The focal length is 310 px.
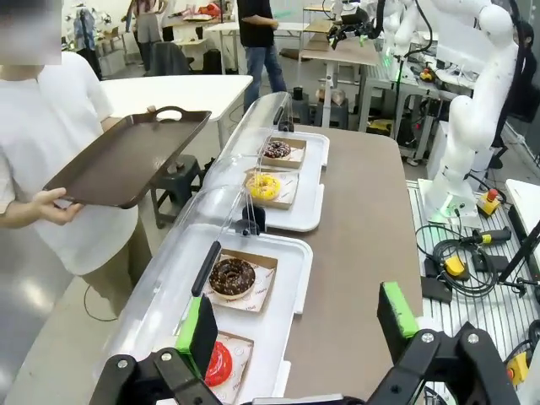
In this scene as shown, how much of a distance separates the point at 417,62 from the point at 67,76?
9.684ft

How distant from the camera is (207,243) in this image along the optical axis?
1.542 feet

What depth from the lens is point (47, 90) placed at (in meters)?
0.53

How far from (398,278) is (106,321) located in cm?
152.9

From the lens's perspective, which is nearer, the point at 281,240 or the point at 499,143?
the point at 281,240

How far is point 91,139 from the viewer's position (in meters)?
0.68

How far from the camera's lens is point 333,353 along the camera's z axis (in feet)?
1.67

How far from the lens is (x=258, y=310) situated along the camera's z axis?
57.0 cm

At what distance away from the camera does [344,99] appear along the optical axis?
250.8 cm

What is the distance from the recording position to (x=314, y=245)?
0.70 m

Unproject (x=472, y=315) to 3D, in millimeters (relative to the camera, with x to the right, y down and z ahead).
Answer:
(563, 302, 675)

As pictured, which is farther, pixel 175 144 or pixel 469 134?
pixel 469 134

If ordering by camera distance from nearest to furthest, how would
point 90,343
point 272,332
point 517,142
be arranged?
point 272,332 → point 90,343 → point 517,142

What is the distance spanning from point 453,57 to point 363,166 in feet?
6.04

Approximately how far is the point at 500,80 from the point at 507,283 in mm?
564

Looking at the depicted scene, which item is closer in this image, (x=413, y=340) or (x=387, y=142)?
(x=413, y=340)

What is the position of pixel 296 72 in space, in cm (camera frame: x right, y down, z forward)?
(44.3, -216.9, 460.4)

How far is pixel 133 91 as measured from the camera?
5.091 feet

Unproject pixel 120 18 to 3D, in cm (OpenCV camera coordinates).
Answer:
(-317.1, -401.5, 509.5)

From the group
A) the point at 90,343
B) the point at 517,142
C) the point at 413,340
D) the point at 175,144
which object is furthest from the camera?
the point at 517,142

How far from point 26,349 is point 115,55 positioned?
610.7 centimetres

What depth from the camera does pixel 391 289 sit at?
0.439ft

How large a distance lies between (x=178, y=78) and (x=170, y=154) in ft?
4.37
